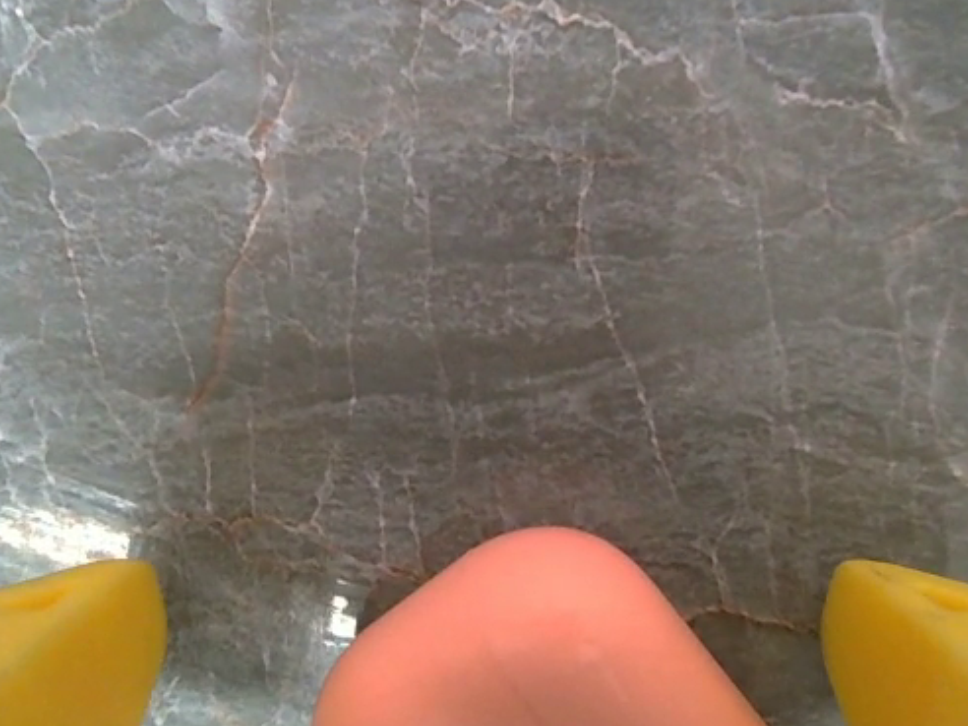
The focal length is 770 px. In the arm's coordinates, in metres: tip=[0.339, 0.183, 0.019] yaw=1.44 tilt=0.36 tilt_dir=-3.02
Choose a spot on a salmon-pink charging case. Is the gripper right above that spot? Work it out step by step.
Salmon-pink charging case: at (542, 665)
Where the gripper would land: (493, 595)
Gap right in the image ≈ 0.006 m
Gap up in the image ≈ 0.001 m
Image right, in the arm's axes = (cos(yaw), sin(yaw)) = (cos(1.44), sin(1.44)) = (0.130, 0.991)
Image up, in the arm's axes = (-sin(yaw), cos(yaw)) = (-0.991, 0.130)
Move = gap right × image right + gap up × image up = 0.006 × (0.130, 0.991) + 0.001 × (-0.991, 0.130) = (0.000, 0.006) m
Goal = tip + move = (0.339, 0.183) + (0.000, 0.006) = (0.339, 0.189) m
Distance to move = √(0.000² + 0.006²) = 0.006 m
Lined up (within 0.02 m)? 0.006 < 0.02, so yes
